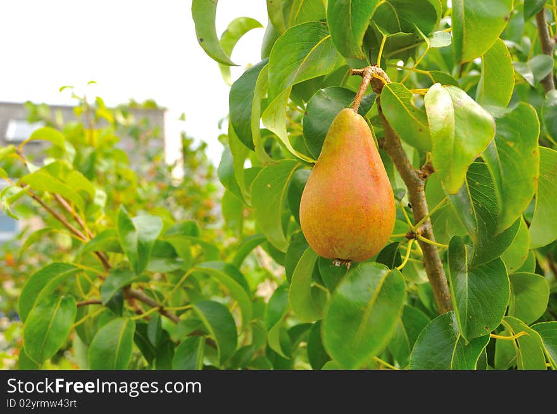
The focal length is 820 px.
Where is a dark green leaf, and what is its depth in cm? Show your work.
Pixel: (514, 162)
Opposite edges: (508, 226), (521, 102)
Span in the image = √((521 − 508)² + (226 − 102)²) = 125 px
True span ≈ 8.2 cm
Distance from the camera = focal length × true span / span in the image = 820 × 8.2 / 125 = 53.8 cm
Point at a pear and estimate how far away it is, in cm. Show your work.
Pixel: (348, 194)
Opposite edges: (345, 262), (349, 108)
Span in the image = √((349 − 345)² + (262 − 108)²) = 154 px
True span ≈ 10.4 cm
Distance from the camera = focal length × true span / span in the image = 820 × 10.4 / 154 = 55.4 cm
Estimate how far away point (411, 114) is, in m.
0.58
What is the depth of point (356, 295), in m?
0.57
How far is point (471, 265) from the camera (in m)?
0.60
